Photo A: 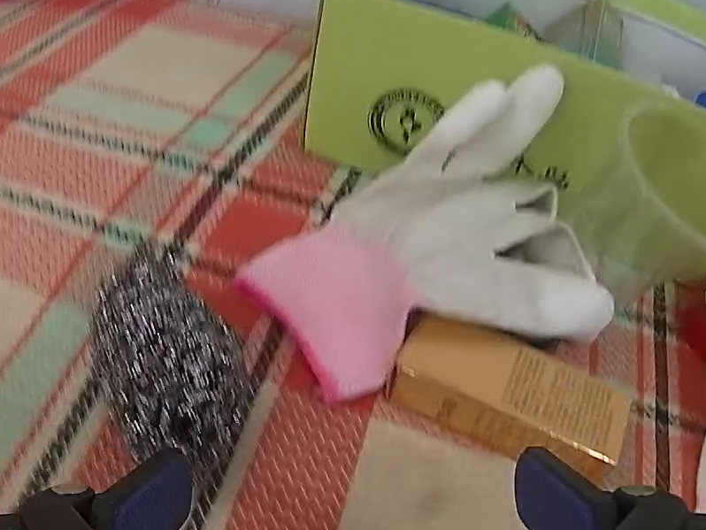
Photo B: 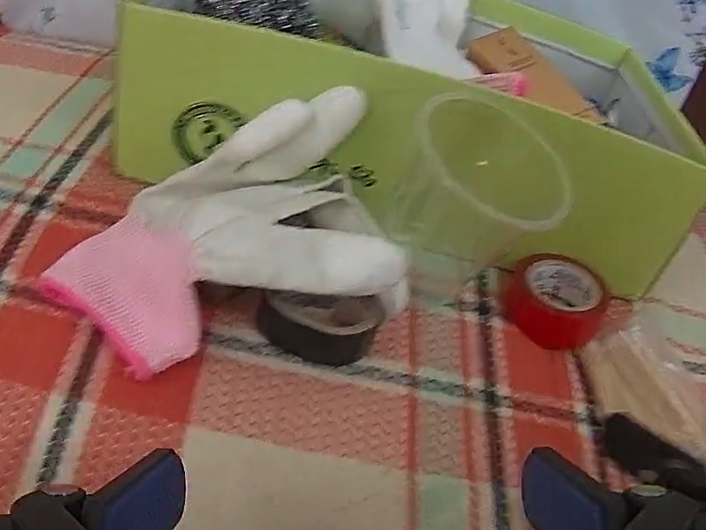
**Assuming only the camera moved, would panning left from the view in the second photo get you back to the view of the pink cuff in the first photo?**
Yes.

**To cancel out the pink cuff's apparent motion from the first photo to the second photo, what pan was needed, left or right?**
Left.

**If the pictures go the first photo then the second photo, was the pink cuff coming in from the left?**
No.

